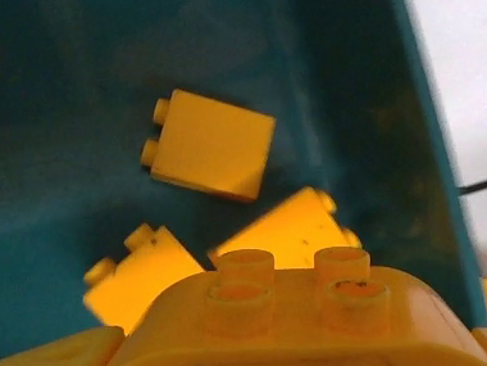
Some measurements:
**Determine the physical width of the yellow lego at (213,147). Answer in centimeters. A rough figure will do.**
4 centimeters

**What distance is the yellow lego at (213,147) from the camera at? Answer in centimeters. A rough figure will do.**
18 centimeters

